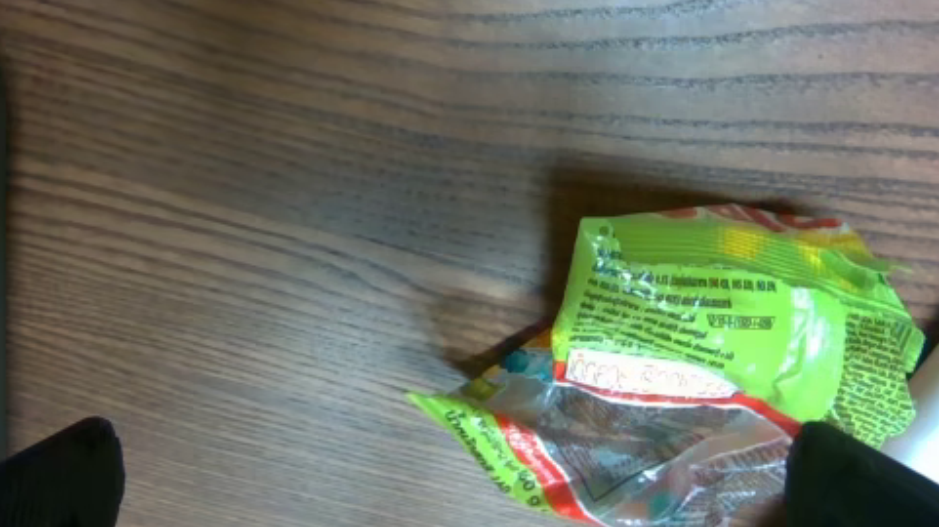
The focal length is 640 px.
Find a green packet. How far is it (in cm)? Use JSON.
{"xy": [736, 334], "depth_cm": 16.0}
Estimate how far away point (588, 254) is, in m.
0.15
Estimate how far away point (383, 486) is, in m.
0.26
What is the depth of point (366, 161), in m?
0.20
